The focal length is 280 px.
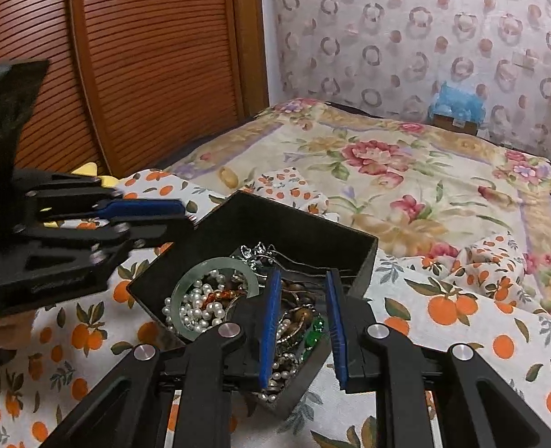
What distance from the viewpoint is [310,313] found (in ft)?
0.635

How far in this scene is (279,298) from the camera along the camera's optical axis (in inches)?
4.24

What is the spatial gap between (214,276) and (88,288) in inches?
4.97

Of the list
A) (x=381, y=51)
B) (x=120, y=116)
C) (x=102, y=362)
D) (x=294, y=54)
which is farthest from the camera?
(x=294, y=54)

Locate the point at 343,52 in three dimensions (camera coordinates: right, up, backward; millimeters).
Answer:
(462, 1231, -1679)

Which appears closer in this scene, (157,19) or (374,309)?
(374,309)

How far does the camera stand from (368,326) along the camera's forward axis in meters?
0.080

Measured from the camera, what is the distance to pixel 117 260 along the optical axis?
0.122m

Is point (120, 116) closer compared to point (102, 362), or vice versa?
point (102, 362)

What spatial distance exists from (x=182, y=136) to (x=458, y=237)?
1.045m

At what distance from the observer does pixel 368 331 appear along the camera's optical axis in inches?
3.05

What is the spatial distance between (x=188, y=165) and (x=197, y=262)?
73.3cm

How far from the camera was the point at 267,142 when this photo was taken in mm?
1038

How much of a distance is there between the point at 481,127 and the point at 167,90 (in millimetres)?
1857

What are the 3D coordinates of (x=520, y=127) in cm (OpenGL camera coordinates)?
(158.0, 61.6, -119.3)

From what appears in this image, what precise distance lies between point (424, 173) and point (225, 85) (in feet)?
3.054

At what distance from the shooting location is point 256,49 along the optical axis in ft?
5.909

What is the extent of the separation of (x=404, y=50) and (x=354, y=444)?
6.557 feet

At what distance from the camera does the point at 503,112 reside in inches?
48.80

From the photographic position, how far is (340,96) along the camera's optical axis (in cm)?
190.7

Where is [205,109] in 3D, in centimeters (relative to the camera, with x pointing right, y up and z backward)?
(-31.5, 49.0, -111.1)

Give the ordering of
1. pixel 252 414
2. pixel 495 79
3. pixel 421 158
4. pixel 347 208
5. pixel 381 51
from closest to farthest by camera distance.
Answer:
pixel 252 414, pixel 347 208, pixel 421 158, pixel 495 79, pixel 381 51

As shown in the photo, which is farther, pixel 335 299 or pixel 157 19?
pixel 157 19
